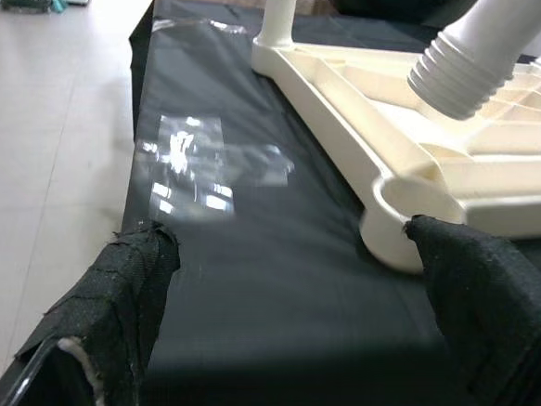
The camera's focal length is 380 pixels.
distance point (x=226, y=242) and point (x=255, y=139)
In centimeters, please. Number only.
13.0
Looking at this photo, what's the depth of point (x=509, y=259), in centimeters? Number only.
7.4
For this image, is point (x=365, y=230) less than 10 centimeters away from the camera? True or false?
false
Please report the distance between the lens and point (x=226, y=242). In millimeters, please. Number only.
223
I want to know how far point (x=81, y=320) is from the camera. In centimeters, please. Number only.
6.0
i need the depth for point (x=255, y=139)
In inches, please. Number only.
12.9
